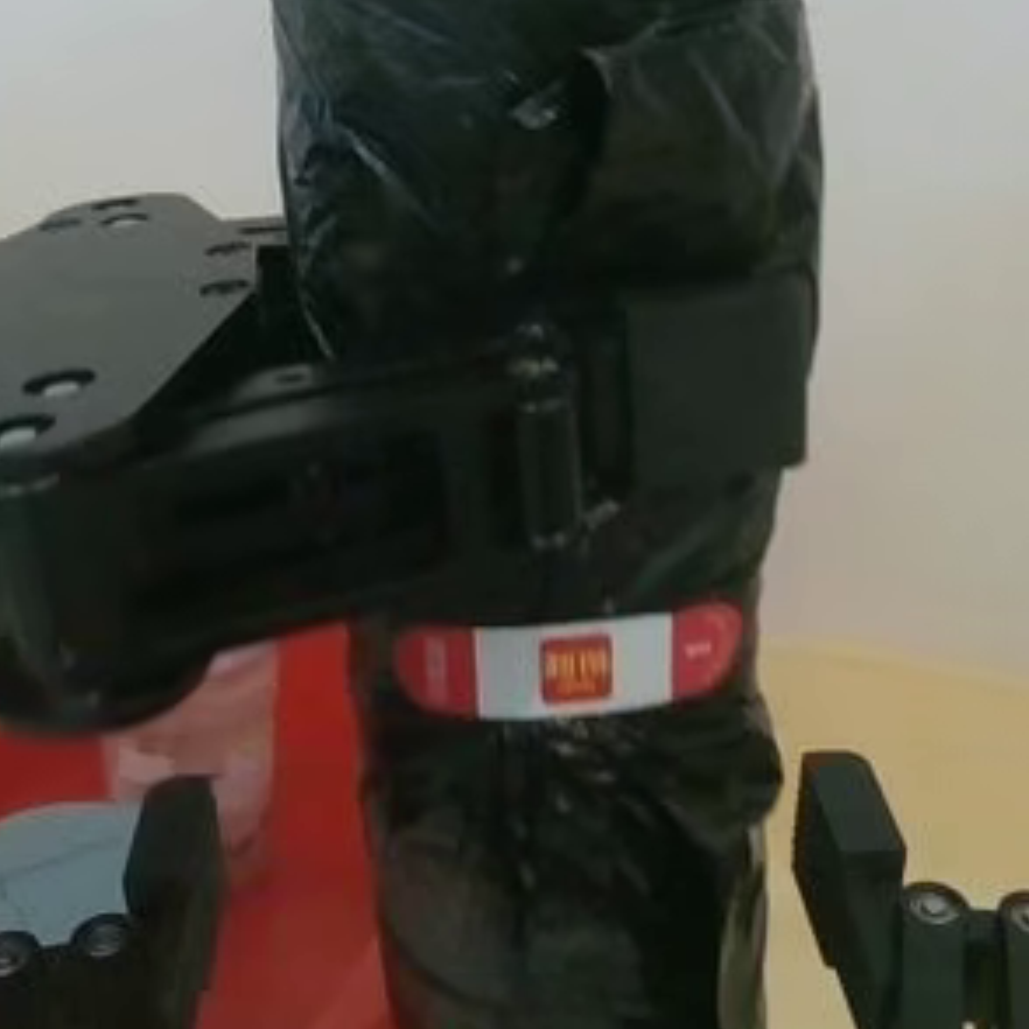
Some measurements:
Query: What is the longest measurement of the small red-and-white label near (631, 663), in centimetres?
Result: about 3.5 centimetres
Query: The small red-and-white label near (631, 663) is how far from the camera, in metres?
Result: about 0.141 metres
